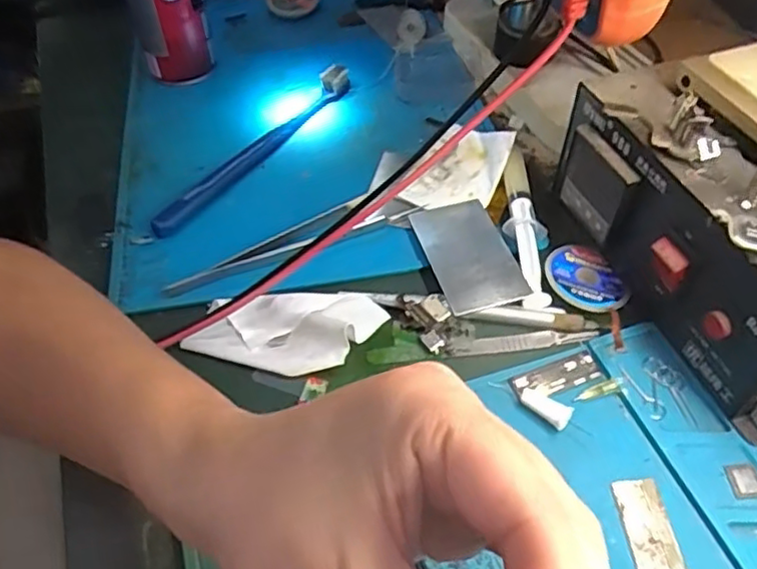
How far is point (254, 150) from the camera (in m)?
0.415
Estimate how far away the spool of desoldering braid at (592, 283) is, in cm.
34.2
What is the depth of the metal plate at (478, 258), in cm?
36.0
